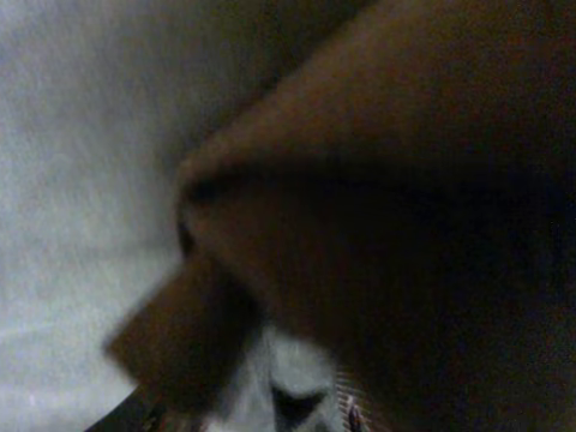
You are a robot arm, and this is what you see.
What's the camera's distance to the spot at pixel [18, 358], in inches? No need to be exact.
6 inches
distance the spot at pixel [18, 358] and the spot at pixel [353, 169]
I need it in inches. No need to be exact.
6 inches
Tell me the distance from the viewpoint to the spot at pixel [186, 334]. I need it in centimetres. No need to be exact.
8 centimetres
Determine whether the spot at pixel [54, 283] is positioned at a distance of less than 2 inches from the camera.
No
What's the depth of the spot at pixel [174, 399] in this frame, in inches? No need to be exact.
3 inches
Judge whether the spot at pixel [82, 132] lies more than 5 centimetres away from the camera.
Yes
